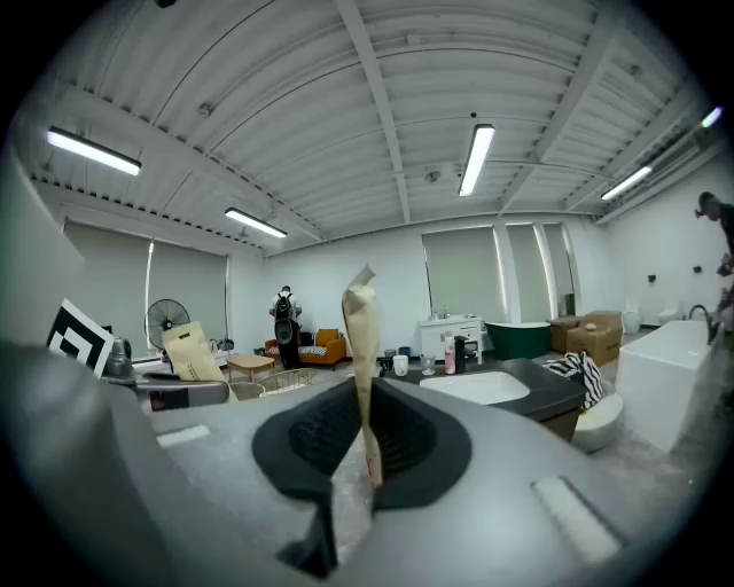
Looking at this photo, what's the depth of the spot at pixel (x=289, y=252)? Tell me briefly.
Roughly 4.20 meters from the viewpoint.
Is distance camera to the white basin at (x=475, y=386) smaller than 0.5 meters? Reply YES or NO. (Use "absent" if it's out of view.)
NO
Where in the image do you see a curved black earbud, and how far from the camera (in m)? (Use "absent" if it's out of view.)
absent
